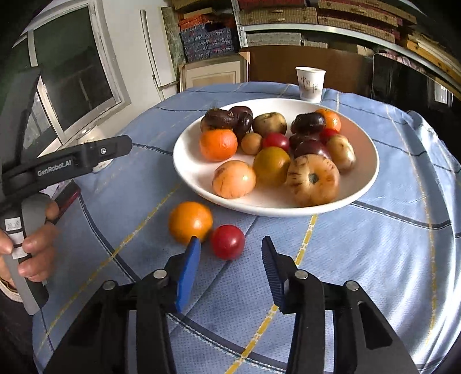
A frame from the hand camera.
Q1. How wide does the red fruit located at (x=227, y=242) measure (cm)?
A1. ~2.7 centimeters

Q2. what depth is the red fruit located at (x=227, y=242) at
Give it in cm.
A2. ~12.9 centimeters

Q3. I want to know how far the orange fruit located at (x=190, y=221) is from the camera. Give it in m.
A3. ~0.140 meters

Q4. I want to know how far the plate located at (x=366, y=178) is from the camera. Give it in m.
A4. ~0.133 meters

